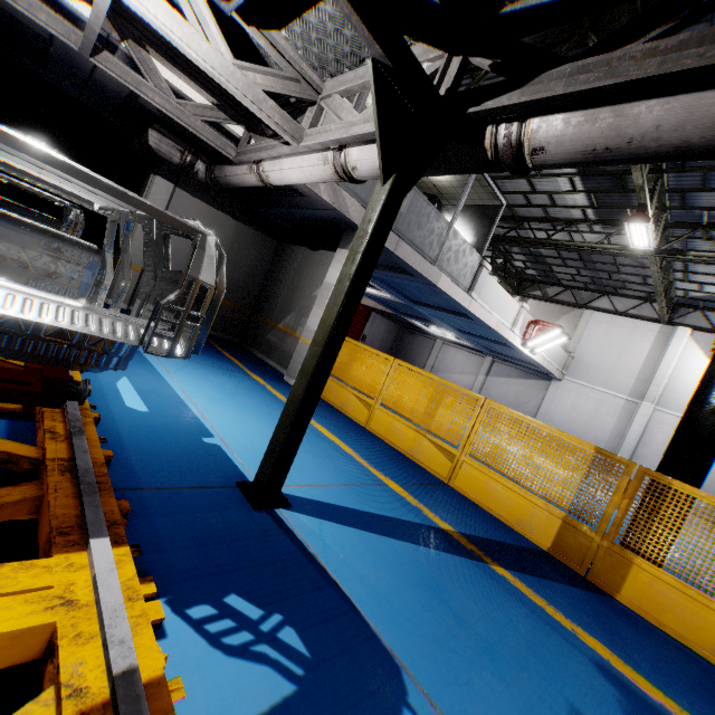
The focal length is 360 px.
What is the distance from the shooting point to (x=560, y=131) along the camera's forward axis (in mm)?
2316

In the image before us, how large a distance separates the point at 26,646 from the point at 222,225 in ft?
32.6

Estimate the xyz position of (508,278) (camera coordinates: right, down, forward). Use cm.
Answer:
(918, -477, 2167)

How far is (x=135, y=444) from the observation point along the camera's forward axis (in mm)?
3051

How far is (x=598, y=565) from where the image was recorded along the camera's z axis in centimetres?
421

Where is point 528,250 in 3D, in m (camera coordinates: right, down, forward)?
(8.77, -5.46, 18.28)

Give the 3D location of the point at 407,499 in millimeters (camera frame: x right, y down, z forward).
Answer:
(604, 1731, 4344)

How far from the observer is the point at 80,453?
7.18 ft

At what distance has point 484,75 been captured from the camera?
879 cm

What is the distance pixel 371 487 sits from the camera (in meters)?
4.25

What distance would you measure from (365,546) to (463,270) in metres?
9.29

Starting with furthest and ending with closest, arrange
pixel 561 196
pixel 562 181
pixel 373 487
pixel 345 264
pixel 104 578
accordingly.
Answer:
1. pixel 561 196
2. pixel 562 181
3. pixel 373 487
4. pixel 345 264
5. pixel 104 578

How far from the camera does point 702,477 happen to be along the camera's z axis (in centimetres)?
451

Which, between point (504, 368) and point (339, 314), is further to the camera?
point (504, 368)

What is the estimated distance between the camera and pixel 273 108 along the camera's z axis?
13.0 feet

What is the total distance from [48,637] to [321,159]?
449 cm

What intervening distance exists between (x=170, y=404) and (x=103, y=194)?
2359mm

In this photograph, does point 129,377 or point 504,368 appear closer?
point 129,377

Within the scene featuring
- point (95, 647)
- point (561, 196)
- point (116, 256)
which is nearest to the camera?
point (95, 647)

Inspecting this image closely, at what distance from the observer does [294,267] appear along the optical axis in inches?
392

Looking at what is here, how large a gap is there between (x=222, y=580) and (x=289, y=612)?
1.39 feet

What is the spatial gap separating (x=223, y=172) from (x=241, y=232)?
387 cm

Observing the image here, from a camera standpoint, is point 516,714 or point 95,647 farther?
point 516,714
